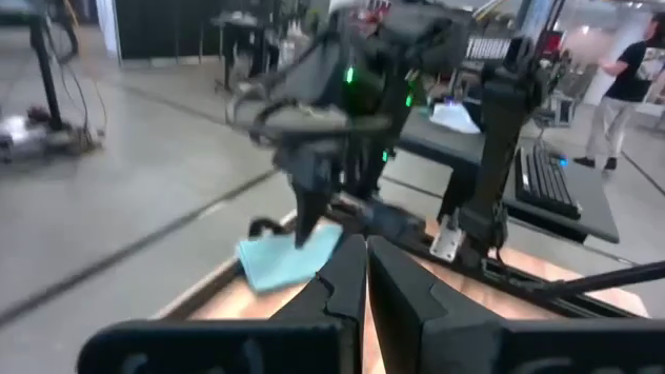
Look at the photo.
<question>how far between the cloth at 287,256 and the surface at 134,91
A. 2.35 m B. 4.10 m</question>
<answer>B</answer>
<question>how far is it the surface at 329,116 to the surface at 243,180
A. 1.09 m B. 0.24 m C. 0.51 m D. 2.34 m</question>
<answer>D</answer>
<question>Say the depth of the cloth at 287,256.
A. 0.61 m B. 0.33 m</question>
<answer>A</answer>
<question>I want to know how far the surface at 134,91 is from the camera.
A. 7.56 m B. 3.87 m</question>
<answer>B</answer>
